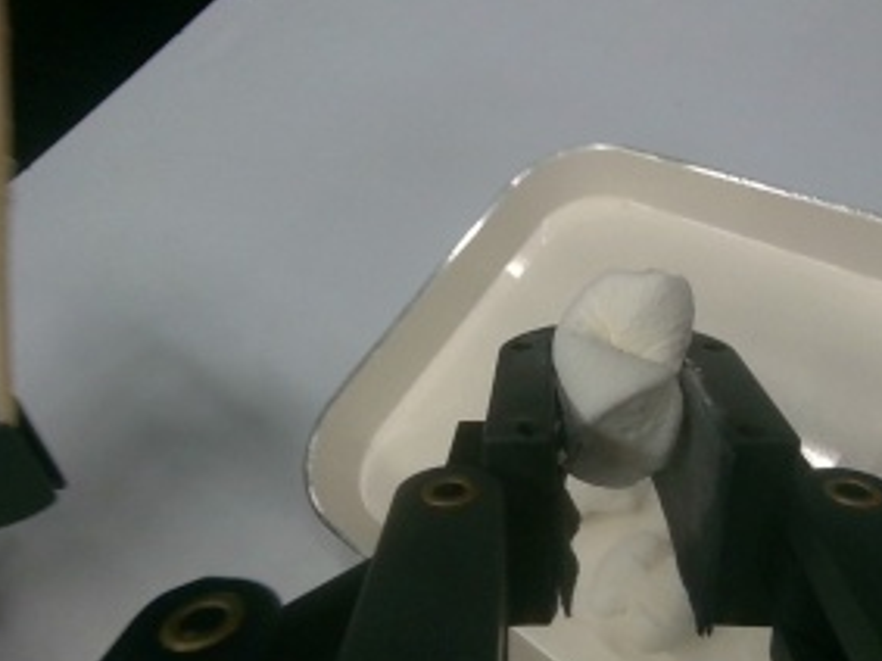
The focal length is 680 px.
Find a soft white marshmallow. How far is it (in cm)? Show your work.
Position in the image: (624, 325)
Edges: (557, 370), (678, 383)
Size in the image = √((678 − 557)² + (383 − 370)²) = 122 px
Physical size ≈ 1.7 cm
Depth = focal length × physical size ÷ size in the image = 680 × 1.7 ÷ 122 = 9.5 cm
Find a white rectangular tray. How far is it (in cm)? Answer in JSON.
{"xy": [846, 300], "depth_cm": 19.1}
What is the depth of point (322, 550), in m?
0.204
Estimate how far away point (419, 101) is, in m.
0.309
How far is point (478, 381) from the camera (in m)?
0.216
